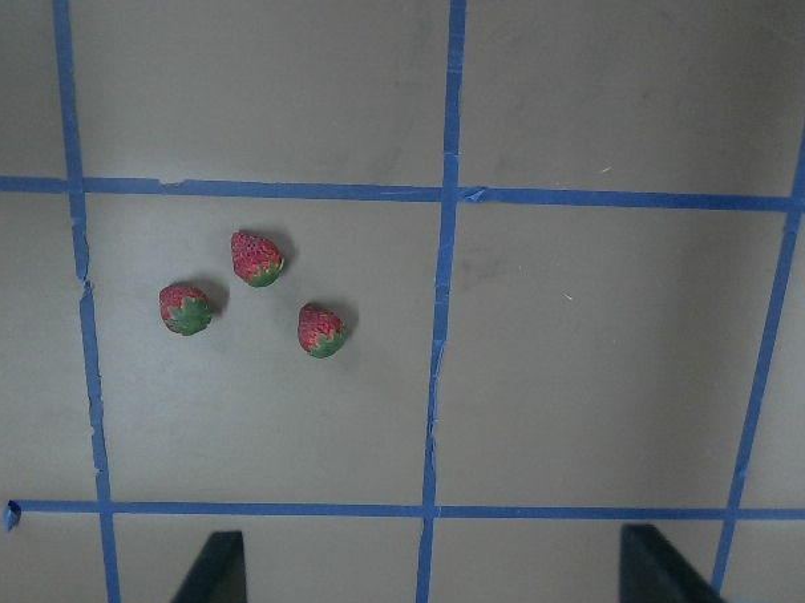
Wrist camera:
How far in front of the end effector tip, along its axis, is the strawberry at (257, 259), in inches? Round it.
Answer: Around 9 inches forward.
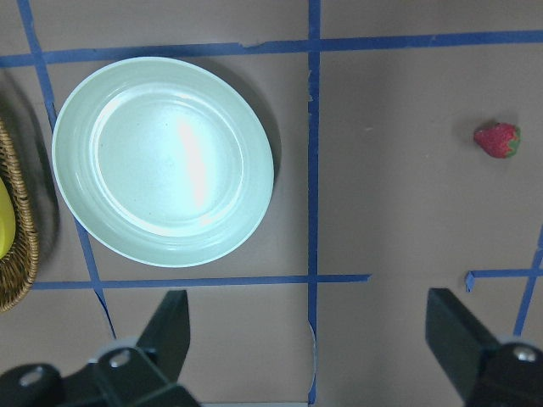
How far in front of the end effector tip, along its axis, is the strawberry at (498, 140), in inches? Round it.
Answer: Around 8 inches forward.
